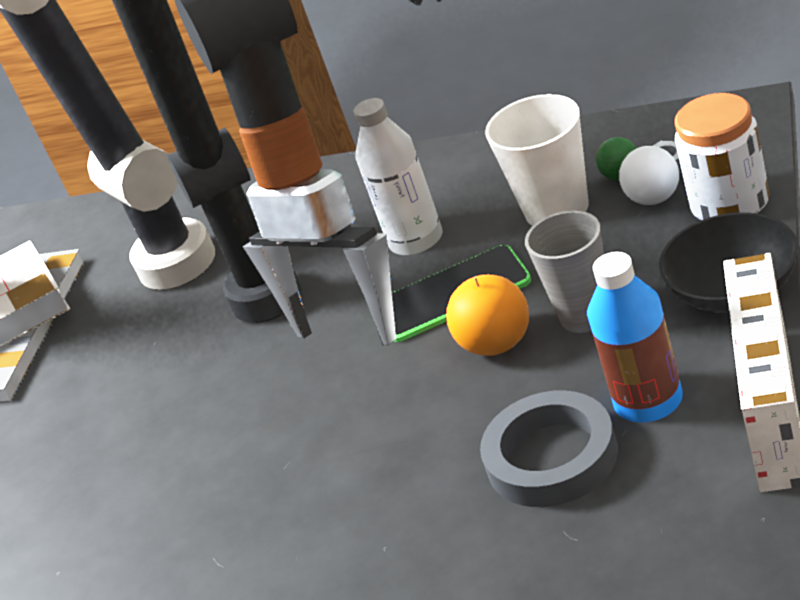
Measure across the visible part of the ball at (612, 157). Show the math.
Physical span ≈ 4.0 cm
Edge pixels: (603, 174), (623, 138)
Span in the image = √((623 − 603)² + (174 − 138)²) = 41 px
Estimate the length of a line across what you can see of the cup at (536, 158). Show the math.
Physical span ≈ 7.9 cm
Edge pixels: (502, 168), (582, 147)
Span in the image = √((582 − 502)² + (168 − 147)²) = 83 px
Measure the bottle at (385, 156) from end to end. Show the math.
Physical span ≈ 16.4 cm
Edge pixels: (366, 100), (419, 251)
Span in the image = √((419 − 366)² + (251 − 100)²) = 160 px
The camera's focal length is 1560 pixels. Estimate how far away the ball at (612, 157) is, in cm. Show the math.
Depth = focal length × physical span / span in the image = 1560 × 4.0 / 41 = 152.2 cm
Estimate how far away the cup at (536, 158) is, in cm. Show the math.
Depth = focal length × physical span / span in the image = 1560 × 7.9 / 83 = 148.5 cm
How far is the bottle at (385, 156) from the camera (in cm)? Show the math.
Depth = focal length × physical span / span in the image = 1560 × 16.4 / 160 = 159.9 cm
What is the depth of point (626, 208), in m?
1.514
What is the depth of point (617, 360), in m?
1.243
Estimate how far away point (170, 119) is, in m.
1.399
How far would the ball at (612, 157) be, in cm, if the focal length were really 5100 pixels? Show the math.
Depth = focal length × physical span / span in the image = 5100 × 4.0 / 41 = 497.6 cm
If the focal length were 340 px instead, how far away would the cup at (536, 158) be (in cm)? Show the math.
Depth = focal length × physical span / span in the image = 340 × 7.9 / 83 = 32.4 cm
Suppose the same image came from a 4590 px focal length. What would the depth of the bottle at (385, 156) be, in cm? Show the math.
Depth = focal length × physical span / span in the image = 4590 × 16.4 / 160 = 470.5 cm
